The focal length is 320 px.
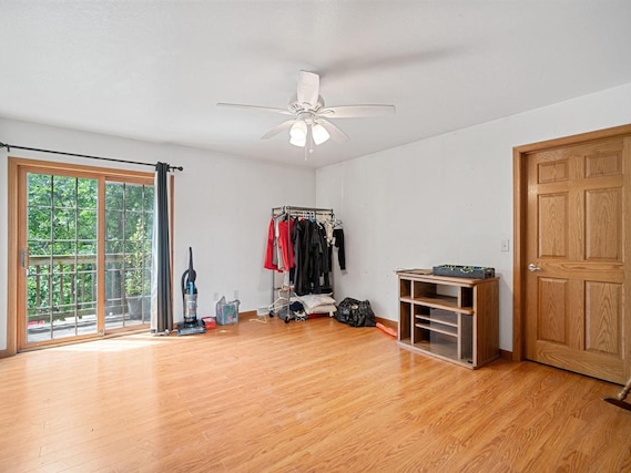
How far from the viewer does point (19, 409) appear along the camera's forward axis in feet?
7.23

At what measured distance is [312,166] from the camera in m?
5.42

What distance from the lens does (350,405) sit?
226 cm

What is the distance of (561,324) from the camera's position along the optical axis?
2.92 meters

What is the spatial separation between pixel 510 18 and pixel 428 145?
84.7 inches

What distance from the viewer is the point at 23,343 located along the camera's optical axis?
3324mm

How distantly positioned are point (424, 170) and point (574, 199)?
5.09 feet

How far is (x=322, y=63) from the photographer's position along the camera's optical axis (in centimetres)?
216

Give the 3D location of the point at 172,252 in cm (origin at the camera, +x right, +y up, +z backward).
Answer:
(-188, -21, -417)

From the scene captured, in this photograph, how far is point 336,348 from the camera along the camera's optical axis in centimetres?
347

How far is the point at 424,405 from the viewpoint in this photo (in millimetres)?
2269

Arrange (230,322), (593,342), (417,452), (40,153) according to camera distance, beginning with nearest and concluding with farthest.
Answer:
(417,452), (593,342), (40,153), (230,322)

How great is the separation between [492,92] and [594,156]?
41.5 inches

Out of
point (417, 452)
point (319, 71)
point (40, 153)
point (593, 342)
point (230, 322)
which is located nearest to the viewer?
point (417, 452)

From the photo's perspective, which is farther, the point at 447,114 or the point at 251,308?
the point at 251,308

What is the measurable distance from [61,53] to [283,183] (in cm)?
338

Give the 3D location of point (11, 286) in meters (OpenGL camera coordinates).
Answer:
(-3.08, -0.51, -3.20)

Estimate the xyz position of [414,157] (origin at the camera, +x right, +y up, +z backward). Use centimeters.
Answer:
(125, 100, -404)

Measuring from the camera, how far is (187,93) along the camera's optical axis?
2640mm

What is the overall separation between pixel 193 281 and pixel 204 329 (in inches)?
24.9

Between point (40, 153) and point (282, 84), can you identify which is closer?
point (282, 84)

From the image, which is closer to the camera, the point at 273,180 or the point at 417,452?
the point at 417,452

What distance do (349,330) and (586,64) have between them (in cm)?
344
